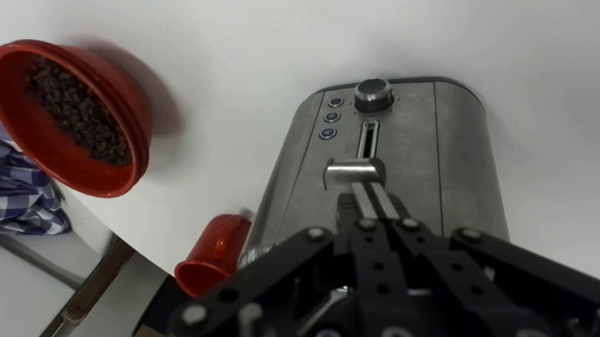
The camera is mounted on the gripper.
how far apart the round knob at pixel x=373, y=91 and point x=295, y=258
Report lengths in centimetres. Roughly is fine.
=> 17 cm
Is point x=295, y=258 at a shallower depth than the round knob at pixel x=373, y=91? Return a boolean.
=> true
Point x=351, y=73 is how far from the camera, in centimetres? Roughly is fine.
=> 29 cm
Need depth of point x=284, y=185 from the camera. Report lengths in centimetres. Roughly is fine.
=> 22 cm
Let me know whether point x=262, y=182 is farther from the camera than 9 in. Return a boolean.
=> true
